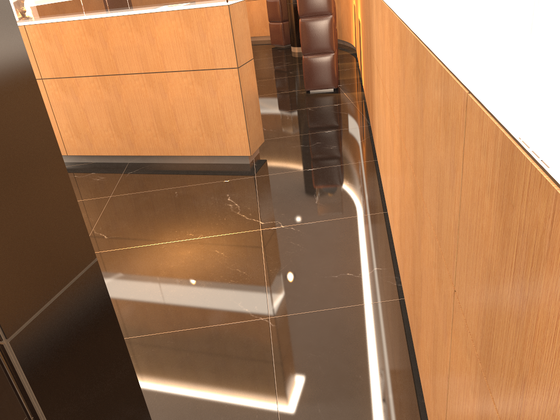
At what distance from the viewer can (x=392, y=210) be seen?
2.98 m

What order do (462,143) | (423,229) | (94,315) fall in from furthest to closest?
(423,229) → (94,315) → (462,143)

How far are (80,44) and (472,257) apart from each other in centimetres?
455

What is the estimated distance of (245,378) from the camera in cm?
230

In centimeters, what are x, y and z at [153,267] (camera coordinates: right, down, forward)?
(-85, 39, 327)

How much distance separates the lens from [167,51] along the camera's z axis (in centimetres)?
438

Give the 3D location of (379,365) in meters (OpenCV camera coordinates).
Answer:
(0.47, 0.73, 2.28)

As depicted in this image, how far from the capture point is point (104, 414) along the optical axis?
1.67 metres

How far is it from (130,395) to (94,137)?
3.83 m

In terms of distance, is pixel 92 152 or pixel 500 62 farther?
pixel 92 152

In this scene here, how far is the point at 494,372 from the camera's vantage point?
36.5 inches

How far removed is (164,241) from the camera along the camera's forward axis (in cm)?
357

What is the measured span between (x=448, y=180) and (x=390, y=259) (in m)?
1.84

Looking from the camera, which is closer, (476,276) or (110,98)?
(476,276)

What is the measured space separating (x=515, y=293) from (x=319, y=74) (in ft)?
20.8

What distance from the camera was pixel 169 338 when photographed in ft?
8.57

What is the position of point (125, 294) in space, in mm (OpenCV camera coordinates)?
(-963, 527, 3024)

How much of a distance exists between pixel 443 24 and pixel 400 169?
4.02 feet

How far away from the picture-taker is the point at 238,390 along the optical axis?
2240 millimetres

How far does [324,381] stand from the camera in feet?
7.32

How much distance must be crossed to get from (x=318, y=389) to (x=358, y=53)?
652cm

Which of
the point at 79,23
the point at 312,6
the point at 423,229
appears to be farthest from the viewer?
the point at 312,6

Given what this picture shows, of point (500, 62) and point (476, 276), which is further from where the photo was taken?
point (476, 276)
